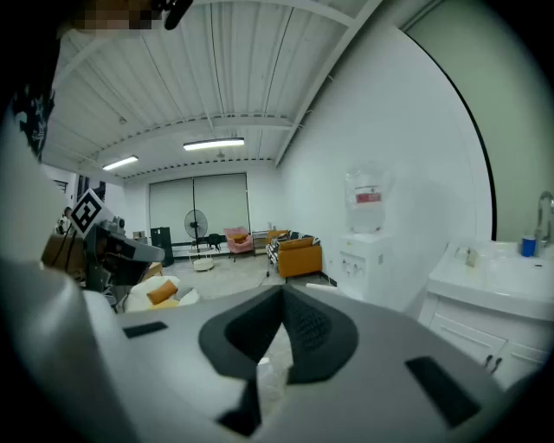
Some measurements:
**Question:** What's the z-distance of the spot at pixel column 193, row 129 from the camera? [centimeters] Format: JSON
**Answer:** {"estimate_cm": 177.5}

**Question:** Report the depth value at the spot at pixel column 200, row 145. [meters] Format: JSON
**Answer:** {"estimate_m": 2.059}

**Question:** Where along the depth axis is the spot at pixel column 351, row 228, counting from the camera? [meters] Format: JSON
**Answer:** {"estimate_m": 0.884}

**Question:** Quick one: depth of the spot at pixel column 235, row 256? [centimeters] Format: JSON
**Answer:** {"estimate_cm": 349.8}

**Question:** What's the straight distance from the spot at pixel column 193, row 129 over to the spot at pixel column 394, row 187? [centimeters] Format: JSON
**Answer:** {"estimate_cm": 291.4}

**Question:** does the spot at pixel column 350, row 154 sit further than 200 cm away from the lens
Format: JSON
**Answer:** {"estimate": false}

